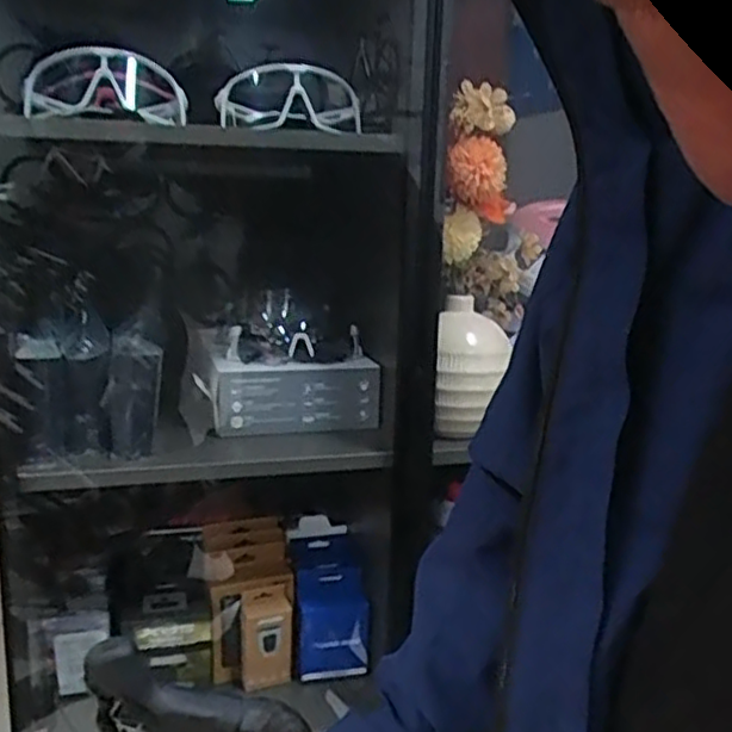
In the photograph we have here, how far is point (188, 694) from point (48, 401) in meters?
0.289

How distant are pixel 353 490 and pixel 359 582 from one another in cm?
16.0

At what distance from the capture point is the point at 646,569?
0.306 m

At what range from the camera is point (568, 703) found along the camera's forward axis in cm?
33.6

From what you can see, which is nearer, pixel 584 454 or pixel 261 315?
pixel 584 454

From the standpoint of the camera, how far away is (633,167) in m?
0.287

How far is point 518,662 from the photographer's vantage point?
353 mm

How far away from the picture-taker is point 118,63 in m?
0.708

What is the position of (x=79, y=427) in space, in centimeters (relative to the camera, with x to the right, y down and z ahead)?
(-27.1, 5.8, 73.3)

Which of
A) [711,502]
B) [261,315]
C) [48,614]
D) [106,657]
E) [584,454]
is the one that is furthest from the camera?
[261,315]

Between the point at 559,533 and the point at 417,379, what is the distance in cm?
44.4

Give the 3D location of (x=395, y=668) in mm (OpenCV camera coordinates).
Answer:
(21, 213, 546)

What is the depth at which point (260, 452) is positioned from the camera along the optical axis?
82.9cm

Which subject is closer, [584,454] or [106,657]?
[584,454]

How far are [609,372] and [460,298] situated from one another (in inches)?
21.26

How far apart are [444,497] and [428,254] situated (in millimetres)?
330

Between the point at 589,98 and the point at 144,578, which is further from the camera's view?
the point at 144,578

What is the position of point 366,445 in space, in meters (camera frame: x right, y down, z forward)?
(0.001, 0.090, 0.882)

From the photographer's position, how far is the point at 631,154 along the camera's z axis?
0.287 metres

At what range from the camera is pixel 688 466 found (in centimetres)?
28.3

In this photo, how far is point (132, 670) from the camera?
25.64 inches

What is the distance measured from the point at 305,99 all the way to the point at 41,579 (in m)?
0.600

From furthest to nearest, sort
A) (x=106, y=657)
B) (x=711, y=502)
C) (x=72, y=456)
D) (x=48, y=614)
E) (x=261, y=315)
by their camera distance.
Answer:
(x=261, y=315), (x=48, y=614), (x=72, y=456), (x=106, y=657), (x=711, y=502)
